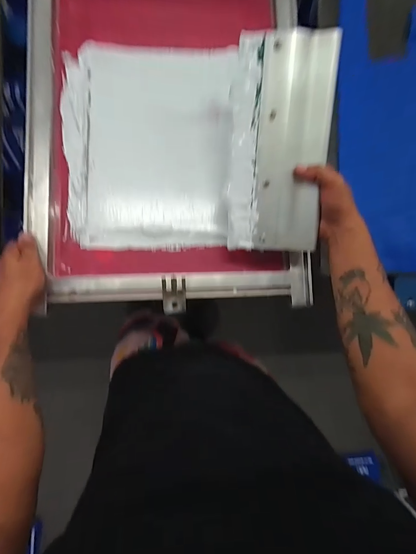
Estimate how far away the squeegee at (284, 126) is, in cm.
45.0
